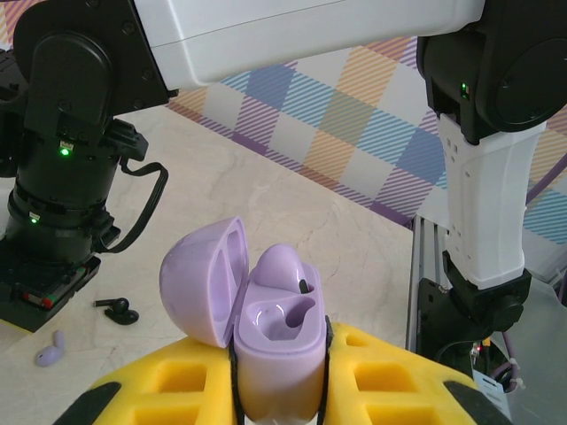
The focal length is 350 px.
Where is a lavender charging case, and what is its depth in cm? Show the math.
Location: (215, 301)
Opposite edges: (195, 232), (321, 393)
Span in the image = √((321 - 195)² + (393 - 232)²) = 204 px
True span ≈ 4.4 cm
Depth = focal length · true span / span in the image = 350 · 4.4 / 204 = 7.5 cm
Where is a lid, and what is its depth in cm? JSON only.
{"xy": [204, 272], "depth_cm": 6.8}
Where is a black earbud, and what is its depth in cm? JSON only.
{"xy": [119, 313], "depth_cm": 33.9}
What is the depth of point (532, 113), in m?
0.217
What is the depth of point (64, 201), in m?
0.225
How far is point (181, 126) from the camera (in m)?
0.703
